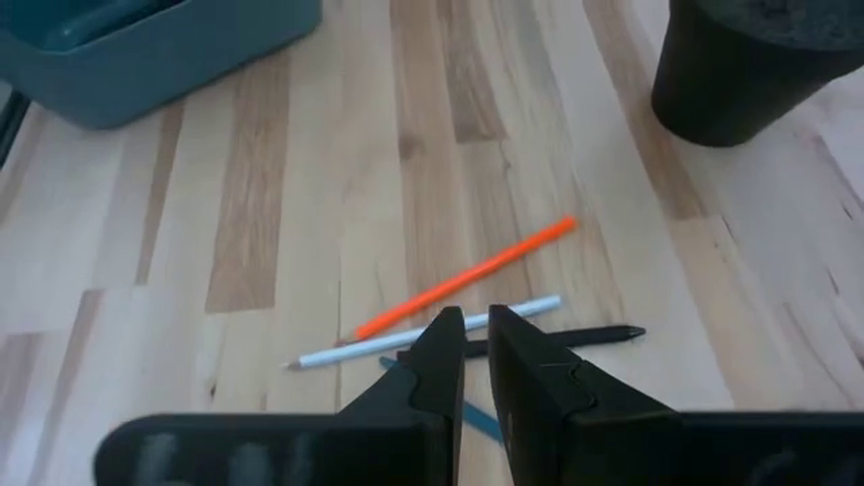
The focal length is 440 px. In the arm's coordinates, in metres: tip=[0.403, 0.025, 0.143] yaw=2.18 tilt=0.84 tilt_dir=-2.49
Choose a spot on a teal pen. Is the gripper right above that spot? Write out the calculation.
Teal pen: pixel (475, 417)
Where the gripper would land: (464, 406)
Error right in the picture ≈ 0.006 m
Error up in the picture ≈ -0.007 m
Picture right, in the arm's axes = (cos(yaw), sin(yaw)) = (cos(2.18), sin(2.18)) = (-0.572, 0.820)
Picture up, in the arm's axes = (-sin(yaw), cos(yaw)) = (-0.820, -0.572)
Move = error right * picture right + error up * picture up = 0.006 * (-0.572, 0.820) + (-0.007) * (-0.820, -0.572) = (0.002, 0.009) m
New position = tip + move = (0.403, 0.025) + (0.002, 0.009) = (0.405, 0.034) m
Length of the move = sqrt(0.002^2 + 0.009^2) = 0.009 m
Lined up (within 0.02 m)? 0.009 < 0.02, so yes
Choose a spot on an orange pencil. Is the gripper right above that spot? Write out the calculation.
Orange pencil: pixel (385, 321)
Where the gripper would land: (464, 406)
Error right in the picture ≈ -0.048 m
Error up in the picture ≈ 0.049 m
Picture right, in the arm's axes = (cos(yaw), sin(yaw)) = (cos(2.18), sin(2.18)) = (-0.572, 0.820)
Picture up, in the arm's axes = (-sin(yaw), cos(yaw)) = (-0.820, -0.572)
Move = error right * picture right + error up * picture up = -0.048 * (-0.572, 0.820) + 0.049 * (-0.820, -0.572) = (-0.013, -0.067) m
New position = tip + move = (0.403, 0.025) + (-0.013, -0.067) = (0.390, -0.042) m
Length of the move = sqrt((-0.013)^2 + (-0.067)^2) = 0.068 m
Lined up (within 0.02 m)? 0.068 >= 0.02, so no
